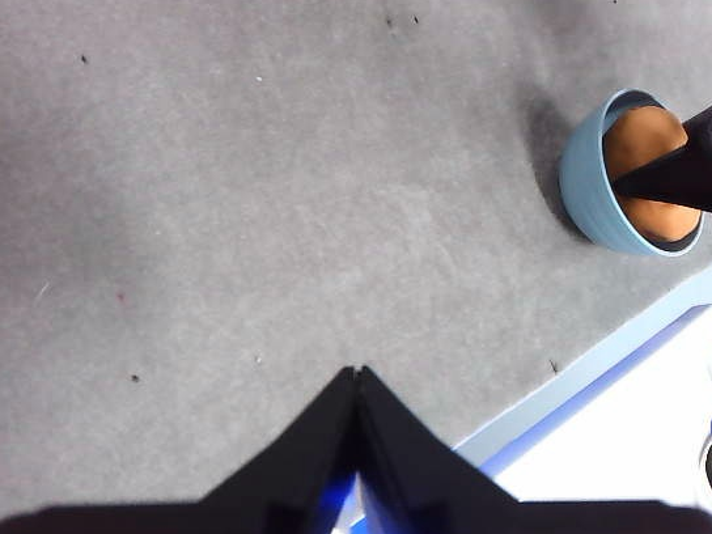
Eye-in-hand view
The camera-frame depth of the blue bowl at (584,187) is 39.7 centimetres.
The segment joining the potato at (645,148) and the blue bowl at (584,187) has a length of 4.3 centimetres.
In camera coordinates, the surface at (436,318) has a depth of 35.5 centimetres.
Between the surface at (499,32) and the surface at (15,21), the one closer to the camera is the surface at (15,21).
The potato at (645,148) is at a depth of 38.4 centimetres.
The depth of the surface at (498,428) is 36.7 centimetres.
